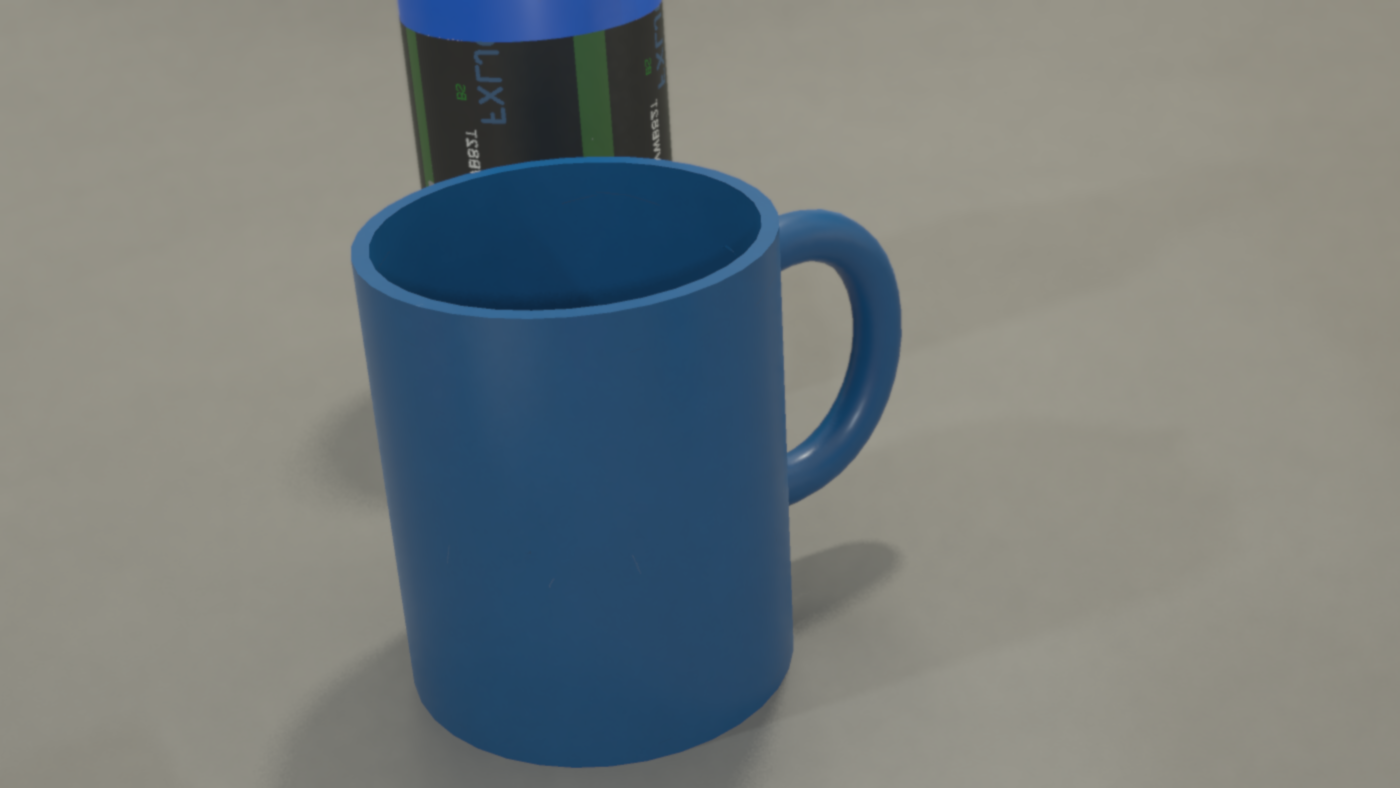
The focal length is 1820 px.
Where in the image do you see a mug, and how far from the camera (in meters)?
(602, 444), 0.288 meters

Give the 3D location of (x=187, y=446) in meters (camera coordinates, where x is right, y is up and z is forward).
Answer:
(-0.121, -0.012, 0.431)

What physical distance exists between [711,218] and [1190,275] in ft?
0.667

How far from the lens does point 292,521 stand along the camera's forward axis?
1.303 ft

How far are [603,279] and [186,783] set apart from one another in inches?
4.69

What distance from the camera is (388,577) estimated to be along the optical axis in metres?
0.375

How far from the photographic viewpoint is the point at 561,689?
0.309 m

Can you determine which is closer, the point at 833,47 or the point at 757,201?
the point at 757,201

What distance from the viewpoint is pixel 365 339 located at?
0.305 m

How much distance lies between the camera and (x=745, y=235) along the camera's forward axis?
1.065ft

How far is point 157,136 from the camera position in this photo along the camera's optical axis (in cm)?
64.2

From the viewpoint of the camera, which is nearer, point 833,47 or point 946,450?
point 946,450

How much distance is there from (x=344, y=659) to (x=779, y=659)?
3.33 inches

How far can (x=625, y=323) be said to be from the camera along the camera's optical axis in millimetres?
280

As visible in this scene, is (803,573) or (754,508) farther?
(803,573)

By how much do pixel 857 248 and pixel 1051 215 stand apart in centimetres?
20.5

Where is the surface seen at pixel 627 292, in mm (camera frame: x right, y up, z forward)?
(-14, 20, 350)

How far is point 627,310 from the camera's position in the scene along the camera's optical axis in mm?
279
